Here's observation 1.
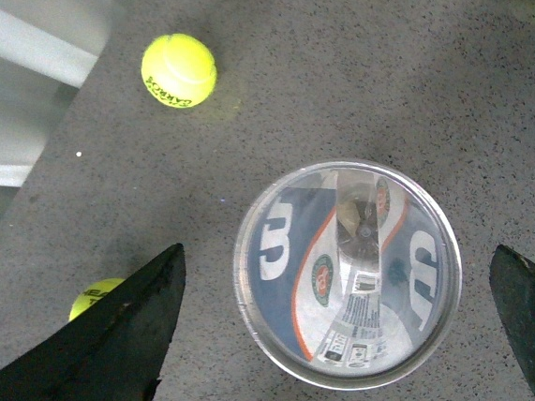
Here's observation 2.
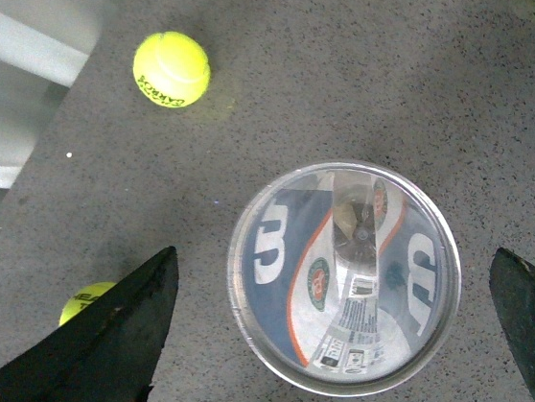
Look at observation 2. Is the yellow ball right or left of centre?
left
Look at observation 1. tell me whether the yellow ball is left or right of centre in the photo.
left
